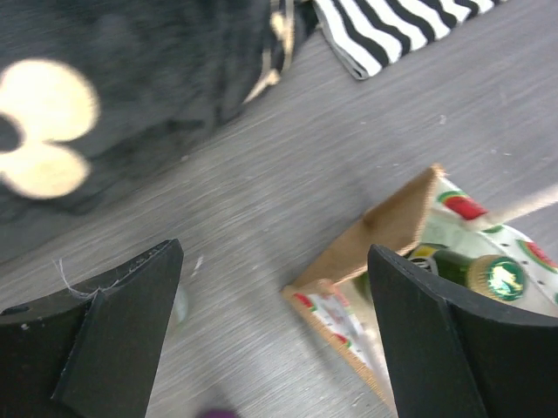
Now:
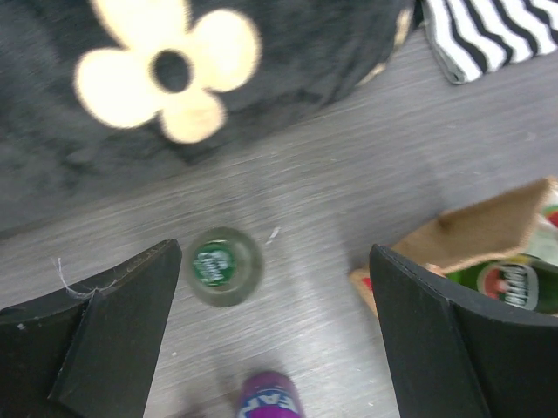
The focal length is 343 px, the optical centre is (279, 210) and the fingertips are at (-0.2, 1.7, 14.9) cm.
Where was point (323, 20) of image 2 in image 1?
[161, 49]
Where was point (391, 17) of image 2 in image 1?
[255, 30]
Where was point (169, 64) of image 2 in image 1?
out of view
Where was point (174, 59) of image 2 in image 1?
out of view
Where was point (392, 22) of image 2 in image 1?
[259, 34]
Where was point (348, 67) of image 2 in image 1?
[218, 88]
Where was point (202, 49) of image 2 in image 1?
[22, 104]
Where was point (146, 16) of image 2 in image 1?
out of view
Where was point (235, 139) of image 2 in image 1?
[118, 181]
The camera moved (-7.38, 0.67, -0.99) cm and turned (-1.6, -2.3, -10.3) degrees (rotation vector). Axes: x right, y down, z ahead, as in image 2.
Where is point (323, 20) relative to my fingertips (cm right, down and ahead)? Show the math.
Match in image 1: (161, 49)
Lens distortion: small
With the camera's turn undone = (161, 49) rotated by (1.6, 2.3, 10.3) degrees = (206, 22)
Parallax in x = 206 - 323 = -117 px
Pixels from centre = 206 - 279 = -73 px
Depth = (focal length · move right - pixels from centre · move ahead) / parallax = (343 · (-7.38) - (-73) · (-0.99)) / (-117) = (-2531.34 - 72.27) / (-117) = -2603.61 / (-117) = 22.3 cm
Right of the camera ≈ 2.9 cm
Down from the camera ≈ -12.6 cm
From the fingertips = (right, down, depth) - fingertips = (2.9, -12.6, 22.3) - (-0.2, 1.7, 14.9) = (3.1, -14.3, 7.4) cm
Would the fingertips close on that exact spot? no
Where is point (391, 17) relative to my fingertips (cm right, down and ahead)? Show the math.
Match in image 1: (255, 30)
Lens distortion: small
With the camera's turn undone = (255, 30) rotated by (1.6, 2.3, 10.3) degrees = (302, 17)
Parallax in x = 302 - 391 = -89 px
Pixels from centre = 302 - 279 = 23 px
Depth = (focal length · move right - pixels from centre · move ahead) / parallax = (343 · (-7.38) - 23 · (-0.99)) / (-89) = (-2531.34 - (-22.77)) / (-89) = -2508.57 / (-89) = 28.2 cm
Right of the camera ≈ 9.4 cm
Down from the camera ≈ -16.1 cm
From the fingertips = (right, down, depth) - fingertips = (9.4, -16.1, 28.2) - (-0.2, 1.7, 14.9) = (9.6, -17.8, 13.3) cm
Would the fingertips close on that exact spot? no
